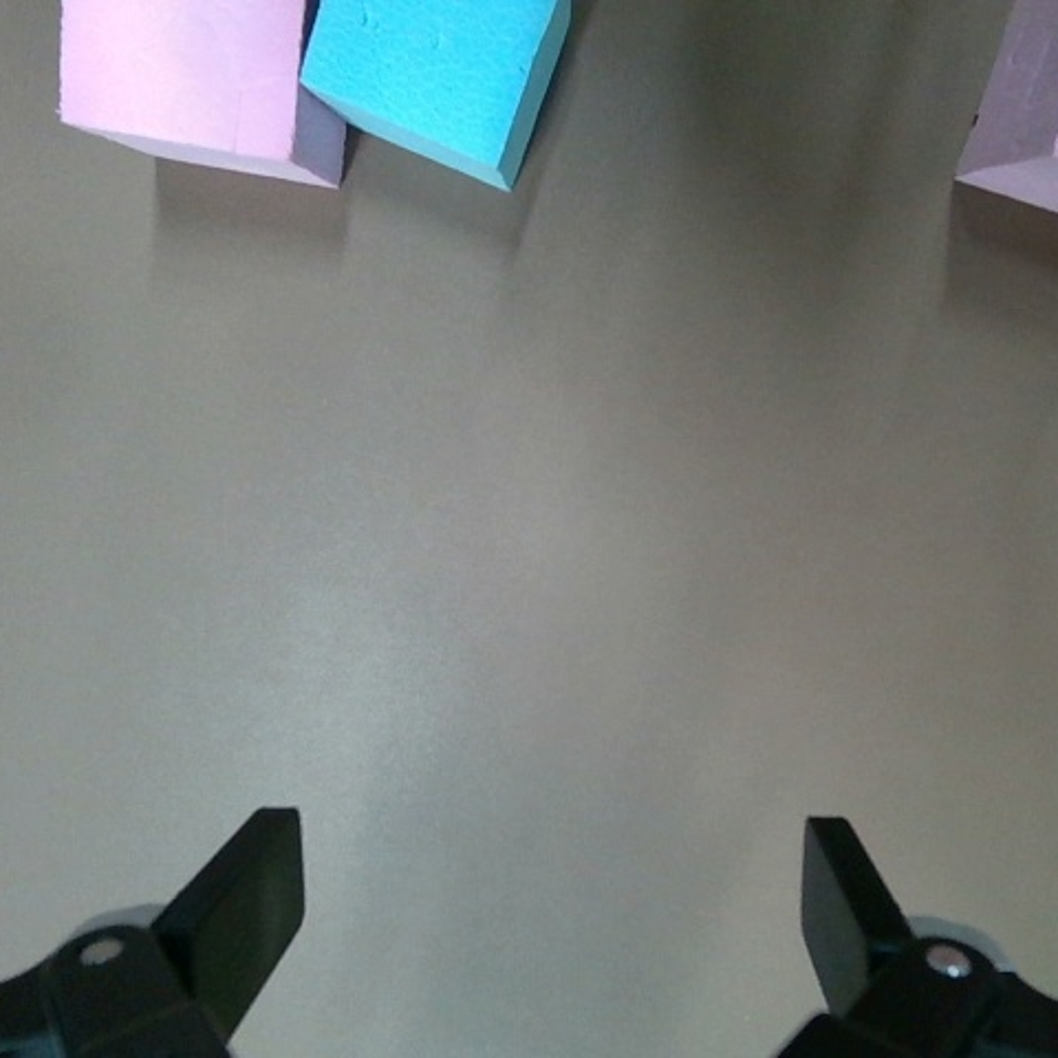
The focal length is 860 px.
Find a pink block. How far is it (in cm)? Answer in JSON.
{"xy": [173, 78], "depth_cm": 23.2}
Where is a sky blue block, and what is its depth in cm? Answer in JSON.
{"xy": [441, 78], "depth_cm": 23.4}
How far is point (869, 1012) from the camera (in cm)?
9.5
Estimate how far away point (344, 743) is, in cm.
35.4
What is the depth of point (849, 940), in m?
0.121
